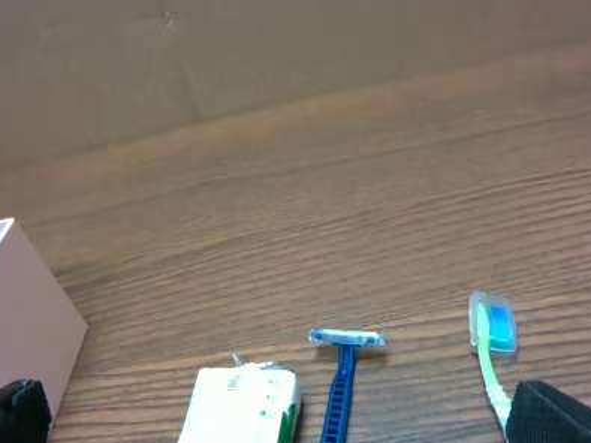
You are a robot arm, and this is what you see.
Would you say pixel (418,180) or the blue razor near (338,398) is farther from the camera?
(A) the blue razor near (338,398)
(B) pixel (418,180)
B
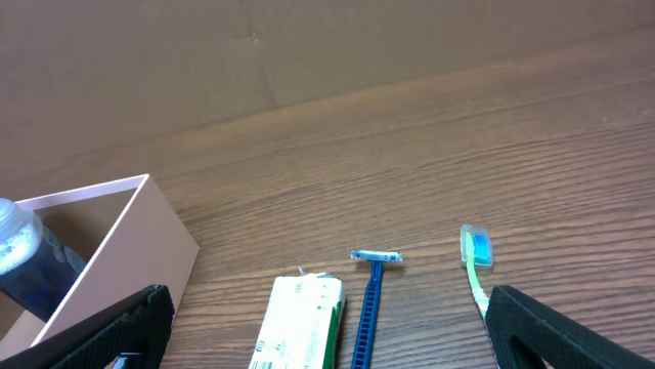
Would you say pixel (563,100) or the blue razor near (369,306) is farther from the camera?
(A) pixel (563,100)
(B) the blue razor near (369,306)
A
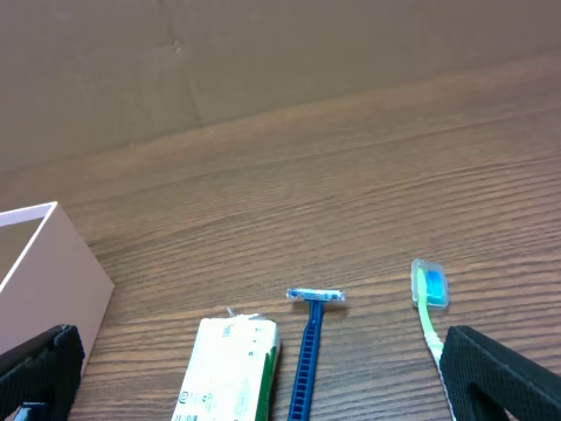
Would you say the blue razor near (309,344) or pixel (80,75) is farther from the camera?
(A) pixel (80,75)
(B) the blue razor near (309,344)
A
